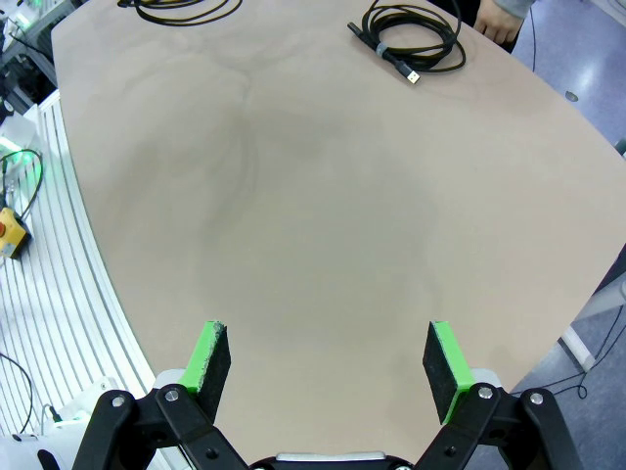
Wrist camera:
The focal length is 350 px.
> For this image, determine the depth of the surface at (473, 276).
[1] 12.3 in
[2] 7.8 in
1
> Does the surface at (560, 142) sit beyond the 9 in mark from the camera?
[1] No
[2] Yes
2
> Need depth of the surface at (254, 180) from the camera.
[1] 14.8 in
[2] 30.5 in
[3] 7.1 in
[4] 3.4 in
1
